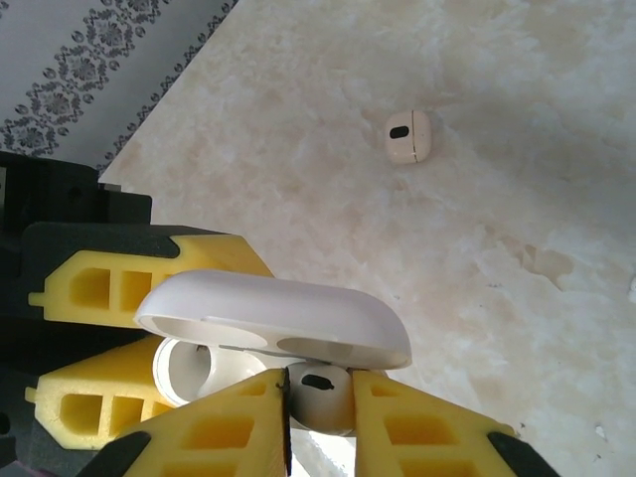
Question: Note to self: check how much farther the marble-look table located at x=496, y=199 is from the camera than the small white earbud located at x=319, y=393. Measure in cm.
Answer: ~26.5 cm.

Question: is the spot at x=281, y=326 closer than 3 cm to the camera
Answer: No.

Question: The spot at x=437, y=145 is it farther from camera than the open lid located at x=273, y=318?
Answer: Yes.

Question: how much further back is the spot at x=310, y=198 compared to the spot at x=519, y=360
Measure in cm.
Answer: ~10.9 cm.

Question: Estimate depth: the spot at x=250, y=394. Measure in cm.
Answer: ~7.9 cm.

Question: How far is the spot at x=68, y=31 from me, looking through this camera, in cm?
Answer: ~48.8 cm.

